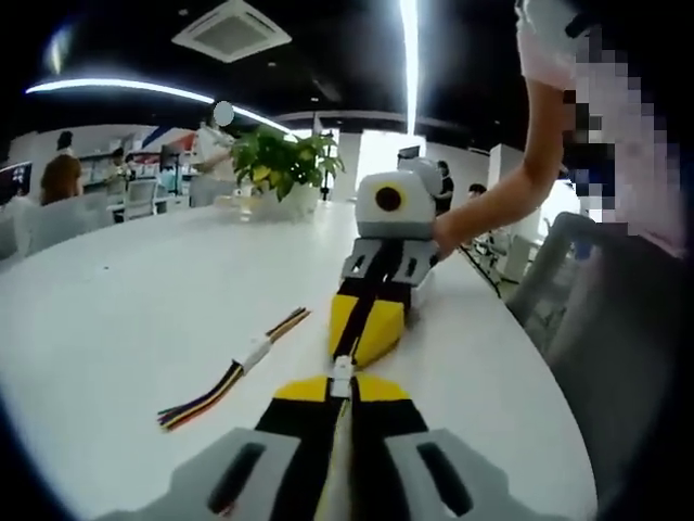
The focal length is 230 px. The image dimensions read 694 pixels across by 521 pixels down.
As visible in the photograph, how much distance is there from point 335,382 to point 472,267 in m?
0.426

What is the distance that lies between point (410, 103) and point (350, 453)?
4.196 m

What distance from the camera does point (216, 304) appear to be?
20.5 cm

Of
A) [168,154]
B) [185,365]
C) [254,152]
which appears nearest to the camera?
[185,365]

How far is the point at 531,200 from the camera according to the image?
25.5cm

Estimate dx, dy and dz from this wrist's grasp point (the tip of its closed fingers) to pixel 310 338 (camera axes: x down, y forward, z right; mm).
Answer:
(5, 56, -25)

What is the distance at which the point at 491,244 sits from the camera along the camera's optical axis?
2.788 metres

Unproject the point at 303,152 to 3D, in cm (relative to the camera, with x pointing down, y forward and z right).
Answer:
(-35.5, 61.9, -12.7)

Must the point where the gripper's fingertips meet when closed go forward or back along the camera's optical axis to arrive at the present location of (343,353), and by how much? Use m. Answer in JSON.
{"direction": "forward", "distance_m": 0.020}

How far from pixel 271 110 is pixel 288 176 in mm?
5324

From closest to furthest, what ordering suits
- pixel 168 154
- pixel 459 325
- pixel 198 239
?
pixel 459 325 < pixel 198 239 < pixel 168 154

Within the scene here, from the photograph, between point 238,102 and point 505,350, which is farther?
point 238,102

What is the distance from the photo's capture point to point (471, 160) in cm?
430.7

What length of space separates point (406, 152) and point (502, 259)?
6.806ft

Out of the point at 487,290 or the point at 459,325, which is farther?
the point at 487,290

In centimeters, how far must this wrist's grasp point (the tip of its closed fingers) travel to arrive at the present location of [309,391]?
3.6

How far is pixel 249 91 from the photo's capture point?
3.312m

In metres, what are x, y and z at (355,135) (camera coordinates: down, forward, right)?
(-3.292, 4.892, 0.249)

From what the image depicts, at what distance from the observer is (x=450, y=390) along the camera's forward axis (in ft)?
0.432

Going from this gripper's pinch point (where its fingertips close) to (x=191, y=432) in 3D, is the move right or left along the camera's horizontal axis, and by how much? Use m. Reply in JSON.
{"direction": "left", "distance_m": 0.079}

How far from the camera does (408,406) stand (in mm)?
72

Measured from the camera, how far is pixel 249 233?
50.9 cm

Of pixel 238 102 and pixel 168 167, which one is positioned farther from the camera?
pixel 238 102

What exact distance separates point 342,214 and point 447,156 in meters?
4.801

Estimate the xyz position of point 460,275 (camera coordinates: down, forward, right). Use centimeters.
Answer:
(0.9, 38.0, 21.0)

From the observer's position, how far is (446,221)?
0.274m

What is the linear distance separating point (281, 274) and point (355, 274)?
0.141 metres
